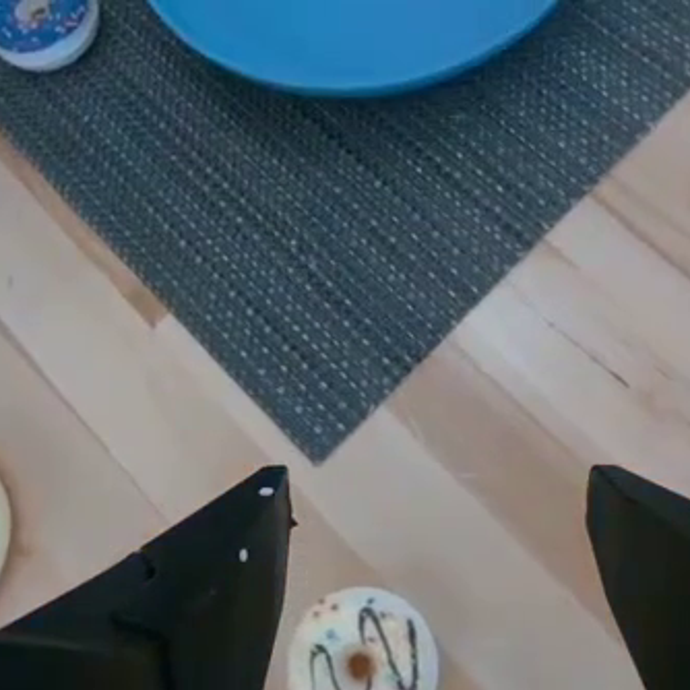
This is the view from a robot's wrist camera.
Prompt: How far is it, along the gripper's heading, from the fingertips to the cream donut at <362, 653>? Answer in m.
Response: 0.081

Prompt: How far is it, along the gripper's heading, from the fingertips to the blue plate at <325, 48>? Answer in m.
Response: 0.199

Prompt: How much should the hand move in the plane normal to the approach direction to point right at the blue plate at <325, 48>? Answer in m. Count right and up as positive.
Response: [-0.030, 0.084]

